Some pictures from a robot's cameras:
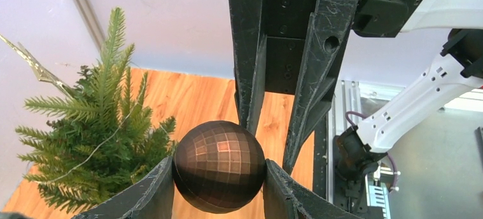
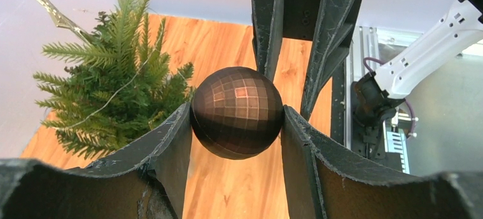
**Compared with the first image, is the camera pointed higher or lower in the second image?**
Lower.

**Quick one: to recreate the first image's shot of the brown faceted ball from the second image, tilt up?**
Yes.

